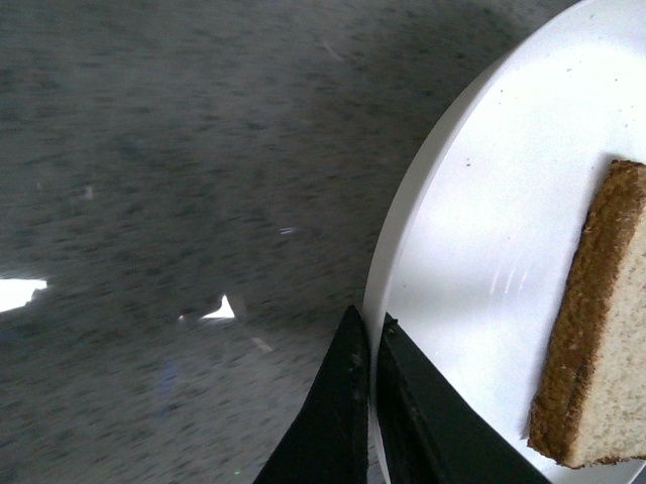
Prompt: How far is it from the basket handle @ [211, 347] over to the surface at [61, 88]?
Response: Not in frame.

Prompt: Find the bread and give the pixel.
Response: [596, 333]

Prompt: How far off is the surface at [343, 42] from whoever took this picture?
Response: 5.7 inches.

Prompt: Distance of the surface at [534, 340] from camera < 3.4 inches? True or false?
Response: False.

